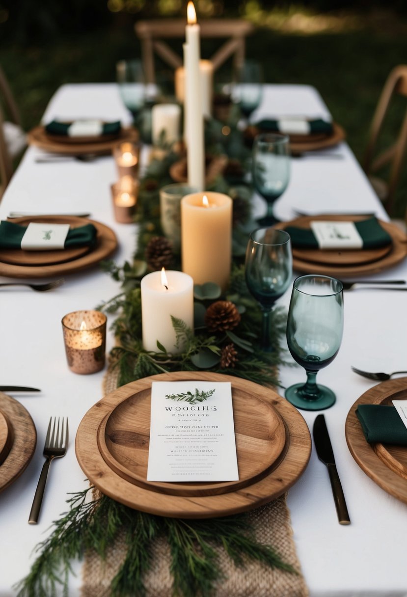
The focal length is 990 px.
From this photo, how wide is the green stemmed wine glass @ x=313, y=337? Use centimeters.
Approximately 7.6 centimeters.

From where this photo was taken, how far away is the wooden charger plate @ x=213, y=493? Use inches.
Approximately 48.7 inches.

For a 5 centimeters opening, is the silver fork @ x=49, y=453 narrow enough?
Yes.

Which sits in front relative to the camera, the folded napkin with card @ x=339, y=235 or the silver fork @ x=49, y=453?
The silver fork.

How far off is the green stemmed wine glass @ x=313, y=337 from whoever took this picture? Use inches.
Approximately 54.6 inches.

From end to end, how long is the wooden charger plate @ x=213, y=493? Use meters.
Approximately 0.306 meters.

